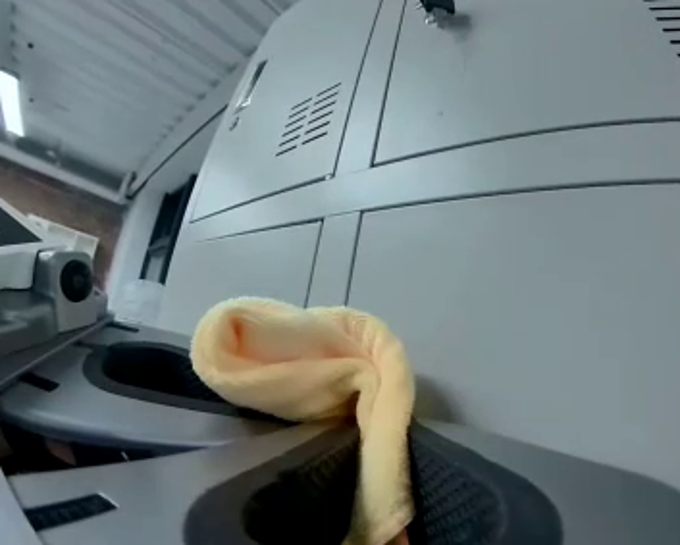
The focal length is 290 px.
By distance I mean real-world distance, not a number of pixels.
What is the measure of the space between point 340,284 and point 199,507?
0.408ft

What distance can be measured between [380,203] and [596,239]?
0.106 meters

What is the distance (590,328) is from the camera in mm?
79

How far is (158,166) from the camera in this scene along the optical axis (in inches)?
124.40

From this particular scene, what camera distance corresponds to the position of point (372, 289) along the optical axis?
5.71 inches

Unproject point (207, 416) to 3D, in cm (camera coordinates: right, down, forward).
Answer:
(-4.3, 4.6, 8.6)

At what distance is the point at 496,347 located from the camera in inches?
3.92

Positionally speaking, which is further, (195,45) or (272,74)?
(195,45)

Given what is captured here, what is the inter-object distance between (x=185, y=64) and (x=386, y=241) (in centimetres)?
265.5

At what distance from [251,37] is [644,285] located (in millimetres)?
2292

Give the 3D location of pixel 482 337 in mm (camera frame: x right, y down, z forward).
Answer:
(55, 26, 104)

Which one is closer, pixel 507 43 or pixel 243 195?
pixel 507 43

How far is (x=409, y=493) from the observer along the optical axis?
8.6cm

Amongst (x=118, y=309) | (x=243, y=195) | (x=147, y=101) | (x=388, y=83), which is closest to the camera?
(x=388, y=83)

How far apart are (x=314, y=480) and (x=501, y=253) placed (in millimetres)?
105

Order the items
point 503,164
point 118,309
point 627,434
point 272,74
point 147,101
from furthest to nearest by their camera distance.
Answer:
point 147,101
point 118,309
point 272,74
point 503,164
point 627,434

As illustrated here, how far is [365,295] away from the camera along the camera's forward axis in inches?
5.79

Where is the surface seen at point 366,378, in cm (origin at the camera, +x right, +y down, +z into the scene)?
(0.9, 3.9, 10.3)

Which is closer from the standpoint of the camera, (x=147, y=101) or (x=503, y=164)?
(x=503, y=164)

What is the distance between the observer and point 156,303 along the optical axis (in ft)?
4.682

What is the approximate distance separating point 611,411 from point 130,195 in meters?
5.474

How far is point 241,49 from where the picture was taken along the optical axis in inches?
67.12

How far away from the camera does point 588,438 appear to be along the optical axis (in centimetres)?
6.9
